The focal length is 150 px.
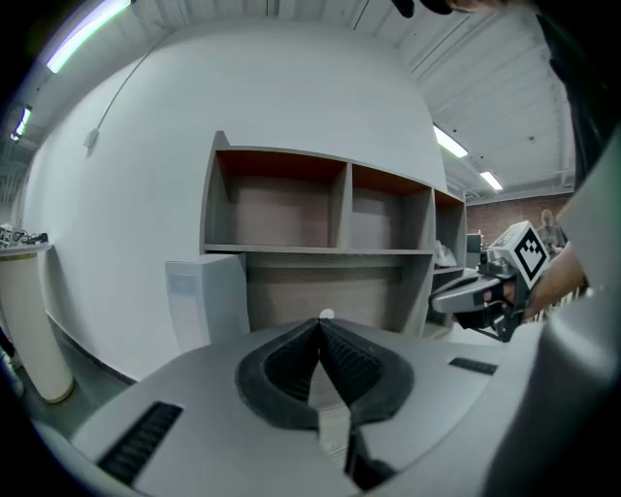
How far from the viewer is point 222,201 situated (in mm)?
332

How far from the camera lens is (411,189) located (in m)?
0.425

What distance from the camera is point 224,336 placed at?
7.56 inches

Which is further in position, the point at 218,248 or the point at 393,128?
the point at 393,128

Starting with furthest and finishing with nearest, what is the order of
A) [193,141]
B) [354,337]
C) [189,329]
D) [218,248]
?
[193,141] → [218,248] → [189,329] → [354,337]

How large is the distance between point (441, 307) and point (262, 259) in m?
0.400

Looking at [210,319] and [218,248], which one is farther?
[218,248]

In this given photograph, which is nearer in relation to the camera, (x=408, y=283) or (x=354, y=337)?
(x=354, y=337)

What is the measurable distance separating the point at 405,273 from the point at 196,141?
2.916 feet

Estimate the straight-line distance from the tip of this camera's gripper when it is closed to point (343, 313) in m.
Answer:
0.413

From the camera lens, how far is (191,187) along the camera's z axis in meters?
0.360

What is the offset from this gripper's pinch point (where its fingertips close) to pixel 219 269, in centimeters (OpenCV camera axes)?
(-14.7, -2.1, 8.6)

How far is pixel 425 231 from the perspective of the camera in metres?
0.417

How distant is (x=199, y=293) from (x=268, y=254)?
10.08 inches

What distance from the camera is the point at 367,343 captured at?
0.066 m

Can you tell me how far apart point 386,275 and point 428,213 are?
262 millimetres

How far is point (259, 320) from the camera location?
0.414 meters

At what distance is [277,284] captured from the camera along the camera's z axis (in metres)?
0.423

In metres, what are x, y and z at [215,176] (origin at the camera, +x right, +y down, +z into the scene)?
(-0.219, -0.163, 0.277)

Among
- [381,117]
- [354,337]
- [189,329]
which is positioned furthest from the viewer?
[381,117]

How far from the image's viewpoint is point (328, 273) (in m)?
0.455

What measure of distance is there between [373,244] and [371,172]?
0.786 feet

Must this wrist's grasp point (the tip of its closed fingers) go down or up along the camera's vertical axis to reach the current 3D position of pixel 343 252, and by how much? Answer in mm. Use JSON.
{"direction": "up", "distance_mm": 43}

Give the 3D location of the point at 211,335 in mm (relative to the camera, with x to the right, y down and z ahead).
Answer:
(-131, 113, 150)

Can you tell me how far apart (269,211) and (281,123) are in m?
0.318

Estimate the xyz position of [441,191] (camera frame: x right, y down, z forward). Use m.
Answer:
(0.448, -0.197, 0.395)

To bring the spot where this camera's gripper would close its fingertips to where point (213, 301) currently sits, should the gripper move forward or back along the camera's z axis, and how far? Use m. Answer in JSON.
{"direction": "forward", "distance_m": 0.061}
